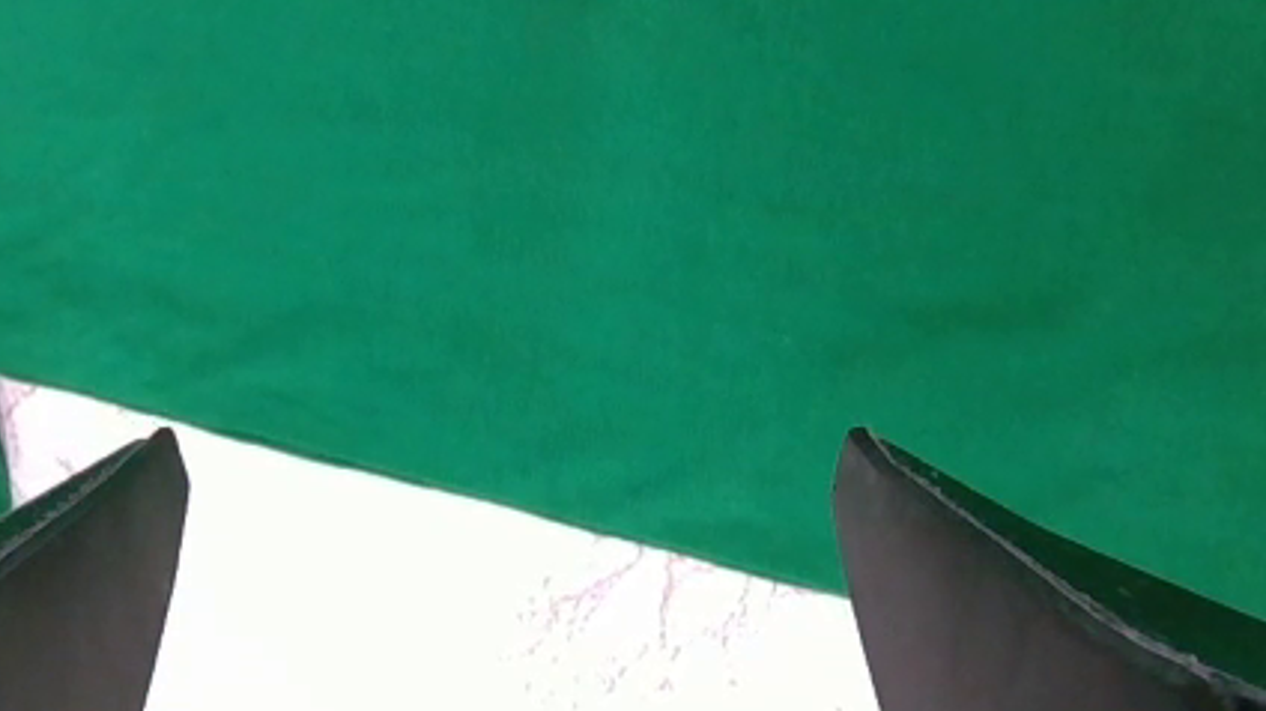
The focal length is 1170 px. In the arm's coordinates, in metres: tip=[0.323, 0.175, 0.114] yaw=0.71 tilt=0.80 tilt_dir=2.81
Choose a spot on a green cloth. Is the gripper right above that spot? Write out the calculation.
Green cloth: pixel (562, 49)
Spot straight below the gripper: (741, 319)
Error right in the image ≈ -0.039 m
Error up in the image ≈ 0.055 m
Image right, in the arm's axes = (cos(yaw), sin(yaw)) = (cos(0.71), sin(0.71)) = (0.758, 0.652)
Image up, in the arm's axes = (-sin(yaw), cos(yaw)) = (-0.652, 0.758)
Move = error right × image right + error up × image up = -0.039 × (0.758, 0.652) + 0.055 × (-0.652, 0.758) = (-0.065, 0.016) m
Target = tip + move = (0.323, 0.175) + (-0.065, 0.016) = (0.258, 0.191) m
Length of the move = √((-0.065)² + 0.016²) = 0.067 m
Lined up (within 0.02 m)? 0.067 ≥ 0.02, so no
